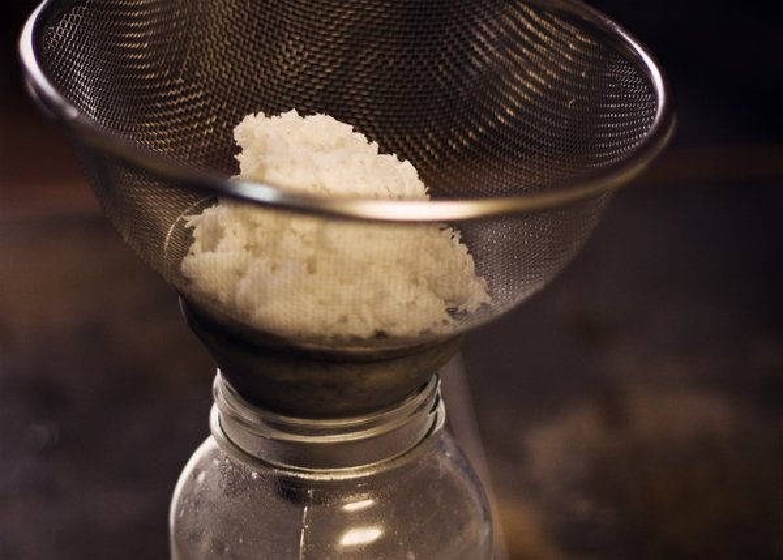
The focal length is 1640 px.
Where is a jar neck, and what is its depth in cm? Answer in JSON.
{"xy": [324, 432], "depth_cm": 48.7}
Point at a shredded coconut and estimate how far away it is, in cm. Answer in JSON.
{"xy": [322, 249], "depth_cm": 43.8}
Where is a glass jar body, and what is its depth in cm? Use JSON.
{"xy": [332, 509], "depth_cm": 51.2}
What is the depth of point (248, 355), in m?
0.46
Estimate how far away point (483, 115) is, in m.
0.54
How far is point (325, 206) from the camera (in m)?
0.40
